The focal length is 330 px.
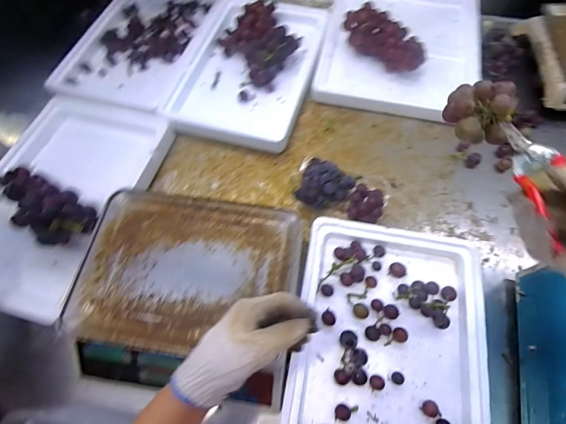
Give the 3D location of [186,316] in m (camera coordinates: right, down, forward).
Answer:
(-0.143, 0.155, 0.490)

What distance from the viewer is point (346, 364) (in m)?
0.513

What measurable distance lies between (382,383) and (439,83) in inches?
27.03

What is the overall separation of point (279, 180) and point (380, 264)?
0.274 meters

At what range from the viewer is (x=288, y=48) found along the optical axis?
795 millimetres

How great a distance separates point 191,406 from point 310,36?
867mm

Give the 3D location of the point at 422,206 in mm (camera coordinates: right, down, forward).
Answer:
(289, -10, 665)

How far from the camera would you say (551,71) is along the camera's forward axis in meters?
0.733

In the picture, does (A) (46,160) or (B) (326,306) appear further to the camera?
(A) (46,160)

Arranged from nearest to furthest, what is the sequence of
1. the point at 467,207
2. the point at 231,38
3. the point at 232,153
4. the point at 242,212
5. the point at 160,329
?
the point at 160,329 → the point at 242,212 → the point at 467,207 → the point at 232,153 → the point at 231,38

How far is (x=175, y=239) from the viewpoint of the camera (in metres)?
0.542

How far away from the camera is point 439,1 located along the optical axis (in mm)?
915

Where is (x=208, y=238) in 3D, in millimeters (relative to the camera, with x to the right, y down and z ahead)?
(-122, 44, 541)

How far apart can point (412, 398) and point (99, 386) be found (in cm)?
51.3

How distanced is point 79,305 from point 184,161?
1.181ft

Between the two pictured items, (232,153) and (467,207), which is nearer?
(467,207)

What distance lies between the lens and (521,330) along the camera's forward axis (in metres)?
0.537

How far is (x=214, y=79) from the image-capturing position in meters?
0.831

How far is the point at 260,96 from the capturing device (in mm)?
796

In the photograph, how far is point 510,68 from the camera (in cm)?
80.5

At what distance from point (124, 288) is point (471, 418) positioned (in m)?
0.562

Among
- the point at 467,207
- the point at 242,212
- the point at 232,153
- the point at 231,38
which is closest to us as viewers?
the point at 242,212

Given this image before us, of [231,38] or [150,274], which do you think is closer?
[150,274]
